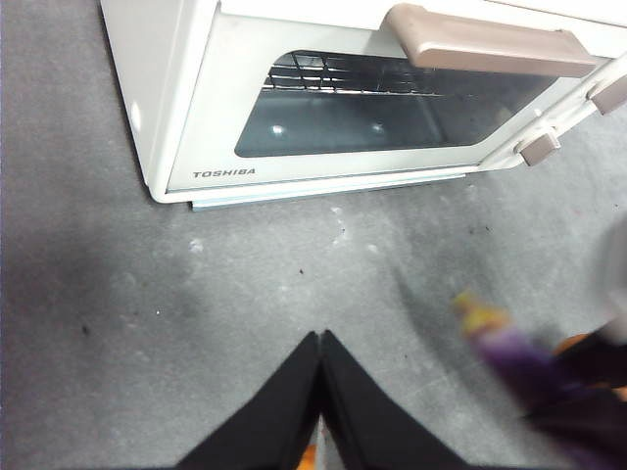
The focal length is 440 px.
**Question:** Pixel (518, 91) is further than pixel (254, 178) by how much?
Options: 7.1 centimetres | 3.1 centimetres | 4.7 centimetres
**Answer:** 4.7 centimetres

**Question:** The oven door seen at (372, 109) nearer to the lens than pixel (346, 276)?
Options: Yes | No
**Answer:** No

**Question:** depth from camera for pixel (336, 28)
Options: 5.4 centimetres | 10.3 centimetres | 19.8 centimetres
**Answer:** 19.8 centimetres

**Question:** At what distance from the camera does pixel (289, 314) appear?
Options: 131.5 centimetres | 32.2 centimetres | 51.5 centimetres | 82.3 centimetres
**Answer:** 32.2 centimetres

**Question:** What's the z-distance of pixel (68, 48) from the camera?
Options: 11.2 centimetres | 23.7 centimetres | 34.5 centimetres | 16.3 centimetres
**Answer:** 34.5 centimetres

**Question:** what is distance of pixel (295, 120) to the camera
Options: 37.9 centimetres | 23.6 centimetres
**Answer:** 37.9 centimetres

